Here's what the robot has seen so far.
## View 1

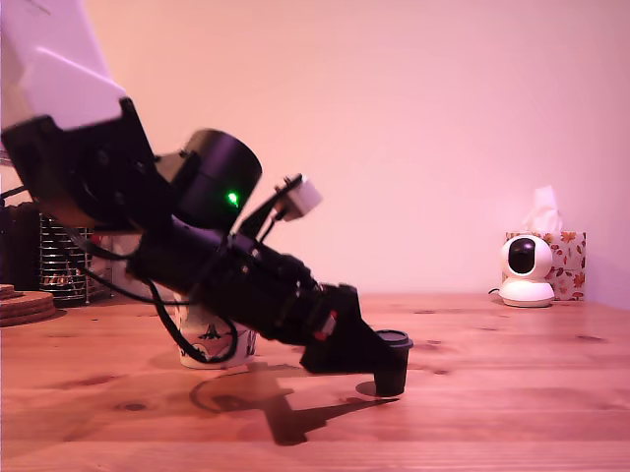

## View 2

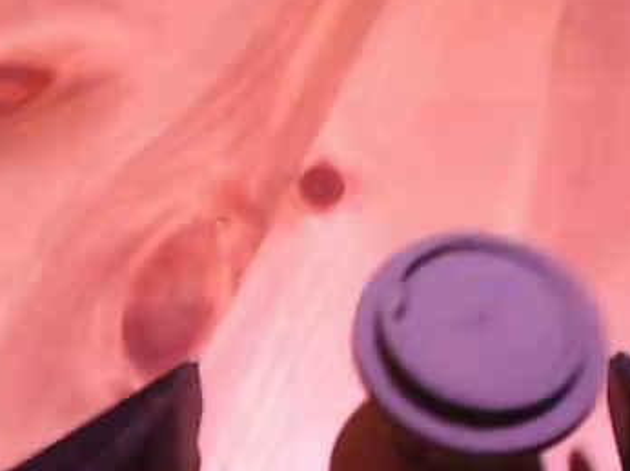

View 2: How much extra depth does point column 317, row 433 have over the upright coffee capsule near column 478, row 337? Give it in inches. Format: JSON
{"answer_in": 1.4}
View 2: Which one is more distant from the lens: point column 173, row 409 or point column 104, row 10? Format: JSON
{"answer": "point column 104, row 10"}
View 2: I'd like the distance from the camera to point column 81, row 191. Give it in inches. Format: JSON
{"answer_in": 7.4}
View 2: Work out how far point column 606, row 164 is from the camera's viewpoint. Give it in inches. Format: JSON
{"answer_in": 7.3}
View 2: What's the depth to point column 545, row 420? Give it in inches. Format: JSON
{"answer_in": 4.3}
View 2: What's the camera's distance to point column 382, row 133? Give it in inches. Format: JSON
{"answer_in": 7.7}
